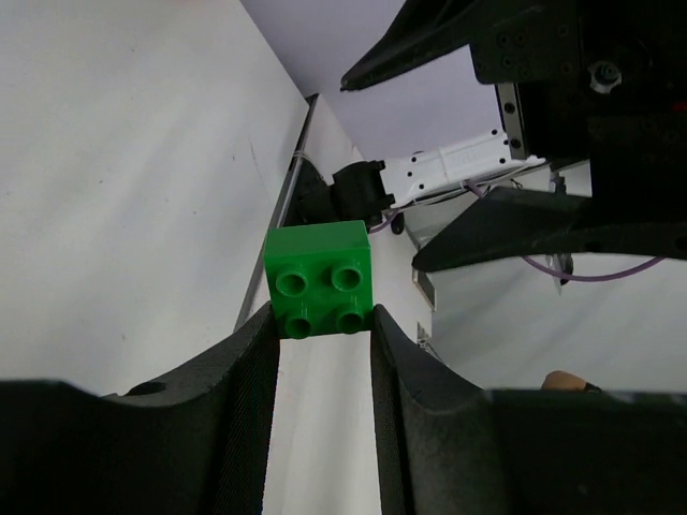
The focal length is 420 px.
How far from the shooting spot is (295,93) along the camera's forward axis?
0.732m

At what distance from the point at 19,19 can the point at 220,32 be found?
0.932 ft

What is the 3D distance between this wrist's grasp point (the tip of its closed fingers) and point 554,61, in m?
0.141

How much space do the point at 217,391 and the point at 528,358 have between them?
60.67 inches

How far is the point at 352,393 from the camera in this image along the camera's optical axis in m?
0.668

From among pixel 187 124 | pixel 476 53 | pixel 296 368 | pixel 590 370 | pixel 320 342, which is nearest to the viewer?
pixel 476 53

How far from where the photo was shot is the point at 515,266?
127.8 cm

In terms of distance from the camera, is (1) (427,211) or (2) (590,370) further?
(2) (590,370)

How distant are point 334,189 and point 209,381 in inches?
21.17

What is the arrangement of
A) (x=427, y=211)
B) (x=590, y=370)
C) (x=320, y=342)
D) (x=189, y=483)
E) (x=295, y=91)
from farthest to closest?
1. (x=590, y=370)
2. (x=427, y=211)
3. (x=295, y=91)
4. (x=320, y=342)
5. (x=189, y=483)

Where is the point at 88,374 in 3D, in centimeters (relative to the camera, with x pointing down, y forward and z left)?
(8.8, 31.7, 19.3)

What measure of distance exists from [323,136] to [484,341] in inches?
39.73

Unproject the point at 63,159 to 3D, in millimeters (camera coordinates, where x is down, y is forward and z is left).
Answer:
(-83, 341, 228)

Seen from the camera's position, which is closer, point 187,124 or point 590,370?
point 187,124

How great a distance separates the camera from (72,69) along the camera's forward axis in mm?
366

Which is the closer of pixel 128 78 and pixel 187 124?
pixel 128 78

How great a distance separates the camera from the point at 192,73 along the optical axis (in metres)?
0.507

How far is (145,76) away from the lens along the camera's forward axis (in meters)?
0.438

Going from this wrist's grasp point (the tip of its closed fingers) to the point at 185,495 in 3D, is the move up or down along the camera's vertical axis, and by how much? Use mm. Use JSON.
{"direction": "down", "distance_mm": 20}

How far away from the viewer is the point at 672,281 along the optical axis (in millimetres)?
1143

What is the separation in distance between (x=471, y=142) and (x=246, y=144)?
0.295m

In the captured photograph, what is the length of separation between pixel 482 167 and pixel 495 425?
522 mm

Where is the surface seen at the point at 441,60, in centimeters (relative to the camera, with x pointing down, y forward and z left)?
(-34.5, 72.2, -17.2)

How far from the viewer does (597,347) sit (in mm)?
1326

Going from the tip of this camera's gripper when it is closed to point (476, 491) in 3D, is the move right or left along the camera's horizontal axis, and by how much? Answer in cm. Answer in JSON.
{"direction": "right", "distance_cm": 1.9}

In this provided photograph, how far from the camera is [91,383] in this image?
31.7 cm

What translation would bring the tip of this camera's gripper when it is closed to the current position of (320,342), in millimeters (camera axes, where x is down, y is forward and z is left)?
(105, 473, 26)
